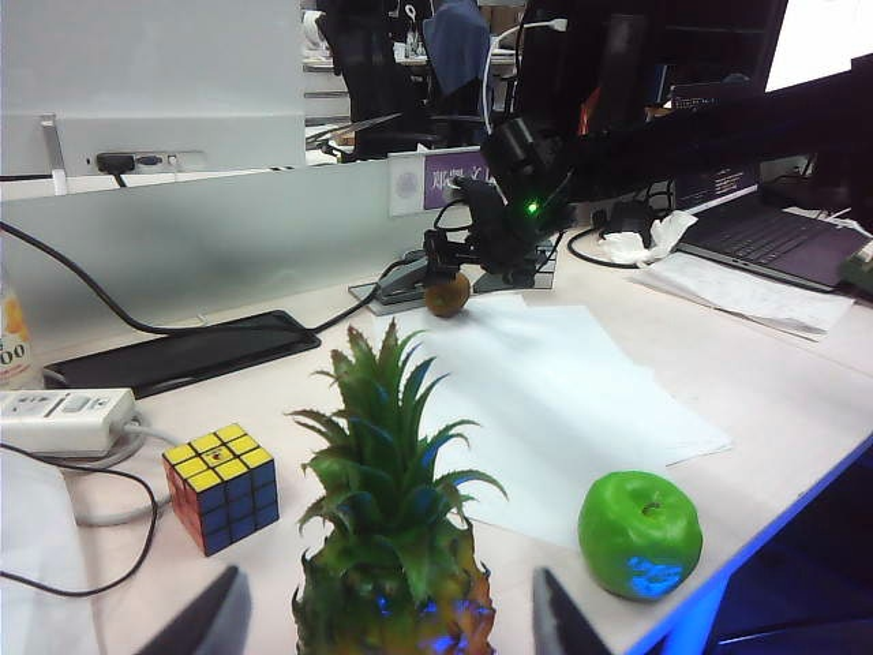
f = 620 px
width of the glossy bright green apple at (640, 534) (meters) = 0.081
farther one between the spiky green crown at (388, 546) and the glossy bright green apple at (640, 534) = glossy bright green apple
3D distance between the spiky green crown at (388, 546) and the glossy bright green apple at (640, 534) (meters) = 0.200
